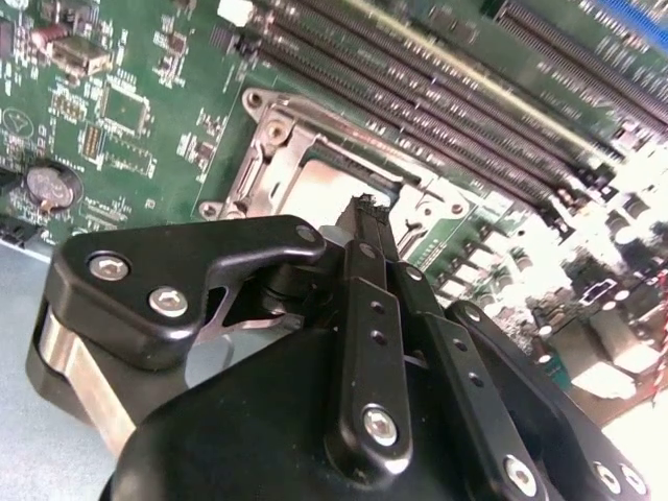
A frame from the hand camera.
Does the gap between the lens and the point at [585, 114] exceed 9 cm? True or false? True
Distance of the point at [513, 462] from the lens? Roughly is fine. 7 cm
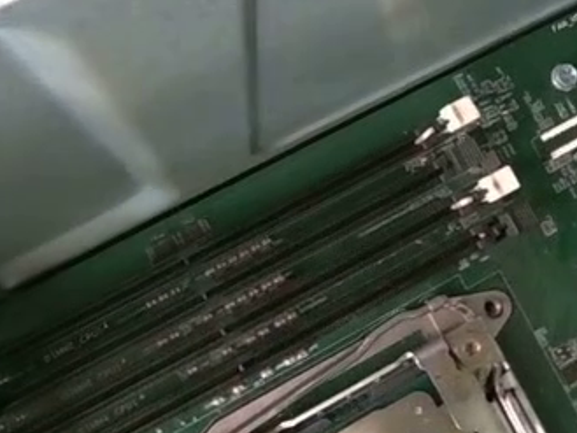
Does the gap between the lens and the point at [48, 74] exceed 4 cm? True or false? True
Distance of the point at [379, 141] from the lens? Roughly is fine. 19 cm
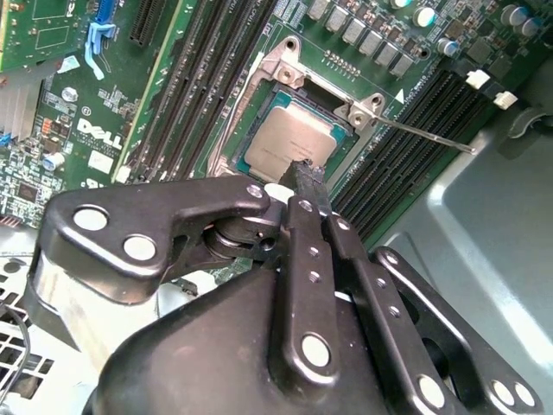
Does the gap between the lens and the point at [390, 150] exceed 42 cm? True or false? False
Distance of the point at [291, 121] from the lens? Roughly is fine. 19 cm
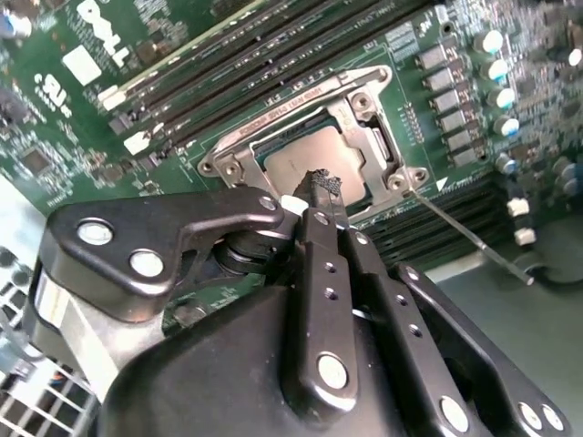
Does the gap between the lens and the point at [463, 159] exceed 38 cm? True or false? False
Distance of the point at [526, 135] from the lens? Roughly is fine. 18 cm
